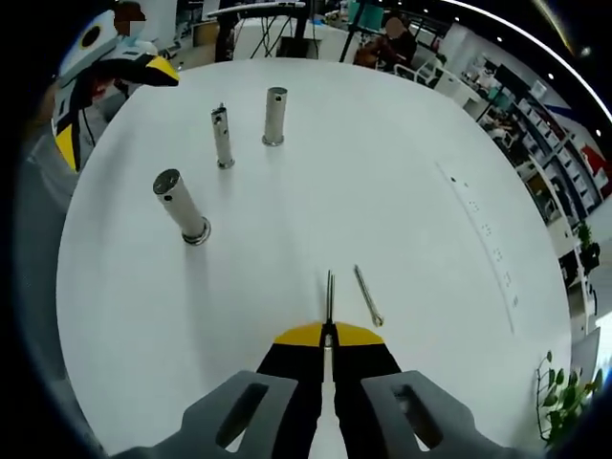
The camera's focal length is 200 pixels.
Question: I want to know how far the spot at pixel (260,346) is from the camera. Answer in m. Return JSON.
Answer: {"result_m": 0.119}

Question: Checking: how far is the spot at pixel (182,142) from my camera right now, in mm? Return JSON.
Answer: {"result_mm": 184}

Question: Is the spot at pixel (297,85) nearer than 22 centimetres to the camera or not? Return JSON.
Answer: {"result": false}

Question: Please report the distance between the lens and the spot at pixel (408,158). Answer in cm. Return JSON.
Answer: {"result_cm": 25.0}

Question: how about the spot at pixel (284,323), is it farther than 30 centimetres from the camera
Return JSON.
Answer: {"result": false}

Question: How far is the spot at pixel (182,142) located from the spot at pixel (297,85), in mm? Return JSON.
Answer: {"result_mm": 230}

